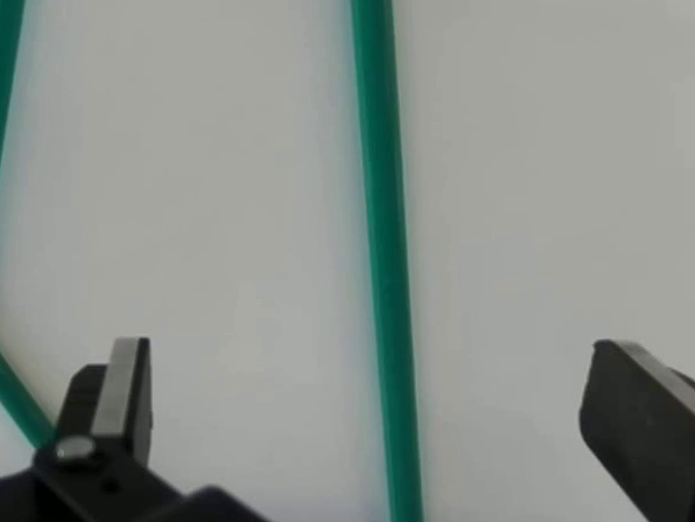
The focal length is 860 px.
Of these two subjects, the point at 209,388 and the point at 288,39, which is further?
the point at 209,388

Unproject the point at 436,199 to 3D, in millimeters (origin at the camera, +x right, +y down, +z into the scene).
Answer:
(21, -15, 217)

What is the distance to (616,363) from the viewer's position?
0.163m

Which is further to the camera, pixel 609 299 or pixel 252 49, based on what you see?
pixel 609 299

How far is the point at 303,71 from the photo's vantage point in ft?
0.671

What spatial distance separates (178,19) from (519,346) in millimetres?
120

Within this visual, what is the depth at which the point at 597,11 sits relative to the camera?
0.664ft

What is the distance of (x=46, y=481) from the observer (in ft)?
0.343

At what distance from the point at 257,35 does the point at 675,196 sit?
0.107 metres

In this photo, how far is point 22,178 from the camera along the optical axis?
21.2 cm

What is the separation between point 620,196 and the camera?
0.715ft

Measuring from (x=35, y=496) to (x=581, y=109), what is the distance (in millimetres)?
155

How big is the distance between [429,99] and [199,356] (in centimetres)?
9.1

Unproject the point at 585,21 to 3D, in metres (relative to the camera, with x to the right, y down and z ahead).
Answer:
(0.053, -0.054, 0.203)

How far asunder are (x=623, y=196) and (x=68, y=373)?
0.152 meters

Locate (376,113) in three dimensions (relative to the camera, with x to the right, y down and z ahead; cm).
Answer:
(0.6, -3.5, 20.7)

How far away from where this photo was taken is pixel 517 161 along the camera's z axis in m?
0.214

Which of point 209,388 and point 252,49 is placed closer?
point 252,49

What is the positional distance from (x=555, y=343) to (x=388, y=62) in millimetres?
86

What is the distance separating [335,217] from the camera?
0.715 ft

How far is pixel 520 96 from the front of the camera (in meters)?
0.209
